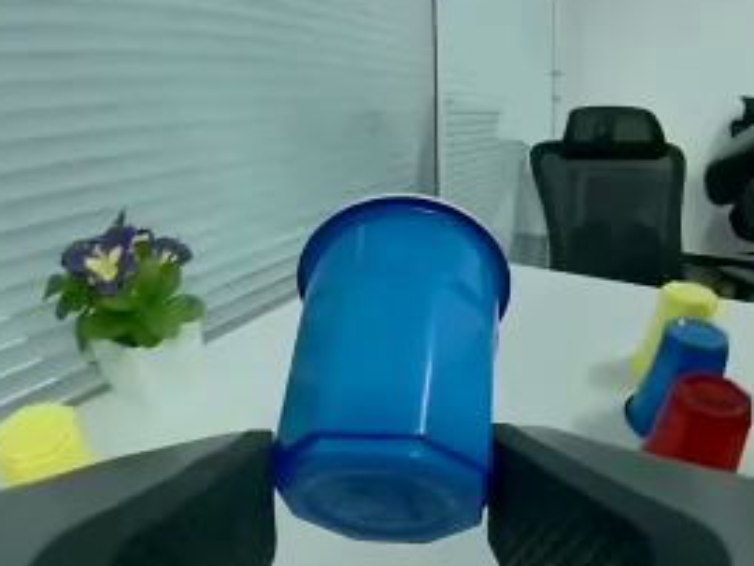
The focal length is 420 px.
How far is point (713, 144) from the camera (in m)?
2.27
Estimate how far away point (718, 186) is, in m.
0.19
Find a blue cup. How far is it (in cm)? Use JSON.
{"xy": [382, 444], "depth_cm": 7.5}
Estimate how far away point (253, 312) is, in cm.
47.6
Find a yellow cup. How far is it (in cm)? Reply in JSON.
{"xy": [682, 298], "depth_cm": 30.1}
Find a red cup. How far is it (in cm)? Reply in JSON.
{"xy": [707, 413], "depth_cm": 17.2}
